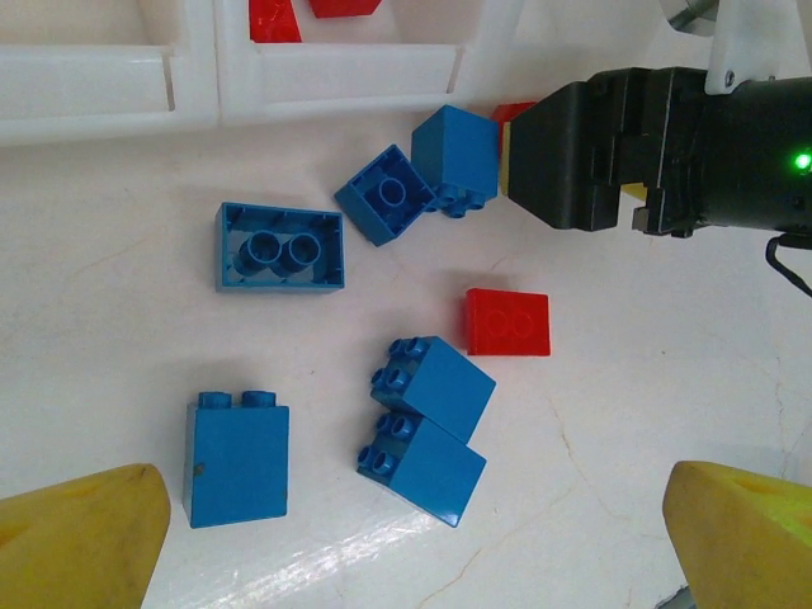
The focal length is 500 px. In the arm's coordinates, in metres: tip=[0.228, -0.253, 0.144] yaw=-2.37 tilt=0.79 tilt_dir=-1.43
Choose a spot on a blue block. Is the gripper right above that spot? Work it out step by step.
Blue block: at (235, 475)
Spot straight below the gripper: (275, 442)
Offset right in the picture ≈ -0.013 m
Offset up in the picture ≈ -0.010 m
Picture right, in the arm's axes = (cos(yaw), sin(yaw)) = (cos(-2.37), sin(-2.37)) = (-0.717, -0.697)
Picture up, in the arm's axes = (-sin(yaw), cos(yaw)) = (0.697, -0.717)
Move = offset right × picture right + offset up × picture up = -0.013 × (-0.717, -0.697) + (-0.010) × (0.697, -0.717) = (0.002, 0.016) m
New position = tip + move = (0.228, -0.253) + (0.002, 0.016) = (0.230, -0.237) m
Distance to move = √(0.002² + 0.016²) = 0.016 m
Lined up (within 0.02 m)? 0.016 < 0.02, so yes
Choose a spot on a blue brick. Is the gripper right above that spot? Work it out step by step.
Blue brick: at (429, 381)
Spot straight below the gripper: (275, 442)
Offset right in the picture ≈ 0.064 m
Offset up in the picture ≈ 0.021 m
Picture right, in the arm's axes = (cos(yaw), sin(yaw)) = (cos(-2.37), sin(-2.37)) = (-0.717, -0.697)
Picture up, in the arm's axes = (-sin(yaw), cos(yaw)) = (0.697, -0.717)
Move = offset right × picture right + offset up × picture up = 0.064 × (-0.717, -0.697) + 0.021 × (0.697, -0.717) = (-0.031, -0.060) m
New position = tip + move = (0.228, -0.253) + (-0.031, -0.060) = (0.197, -0.313) m
Distance to move = √((-0.031)² + (-0.060)²) = 0.068 m
Lined up (within 0.02 m)? 0.068 ≥ 0.02, so no
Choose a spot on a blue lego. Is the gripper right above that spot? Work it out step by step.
Blue lego: at (387, 196)
Spot straight below the gripper: (275, 442)
Offset right in the picture ≈ 0.052 m
Offset up in the picture ≈ 0.105 m
Picture right, in the arm's axes = (cos(yaw), sin(yaw)) = (cos(-2.37), sin(-2.37)) = (-0.717, -0.697)
Picture up, in the arm's axes = (-sin(yaw), cos(yaw)) = (0.697, -0.717)
Move = offset right × picture right + offset up × picture up = 0.052 × (-0.717, -0.697) + 0.105 × (0.697, -0.717) = (0.036, -0.112) m
New position = tip + move = (0.228, -0.253) + (0.036, -0.112) = (0.264, -0.365) m
Distance to move = √(0.036² + (-0.112)²) = 0.118 m
Lined up (within 0.02 m)? 0.118 ≥ 0.02, so no
